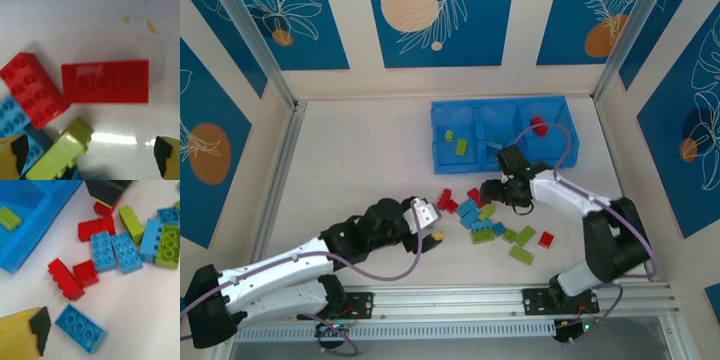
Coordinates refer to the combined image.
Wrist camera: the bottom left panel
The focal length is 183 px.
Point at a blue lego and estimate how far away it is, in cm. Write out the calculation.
Location: (80, 327)
Opposite edges: (60, 314), (99, 344)
Apparent size = √((99 - 60)² + (344 - 314)²) = 49 px
Physical size ≈ 6.4 cm
Depth = focal length · physical size / apparent size = 183 · 6.4 / 49 = 23.9 cm
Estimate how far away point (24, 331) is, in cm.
7.2
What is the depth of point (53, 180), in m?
0.42
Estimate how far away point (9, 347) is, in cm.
6.3
